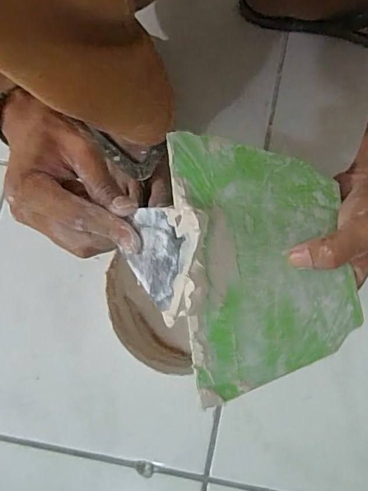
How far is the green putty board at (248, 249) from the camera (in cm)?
28.7
